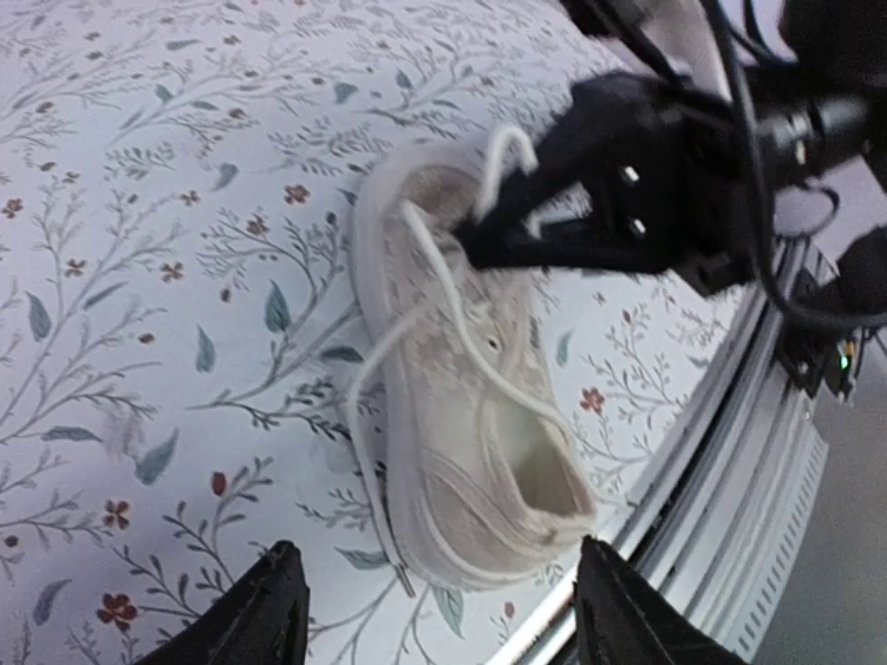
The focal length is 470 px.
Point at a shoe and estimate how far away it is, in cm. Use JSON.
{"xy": [488, 491], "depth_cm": 16.3}
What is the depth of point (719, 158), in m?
0.13
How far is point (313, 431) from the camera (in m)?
0.22
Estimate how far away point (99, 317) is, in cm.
20.8
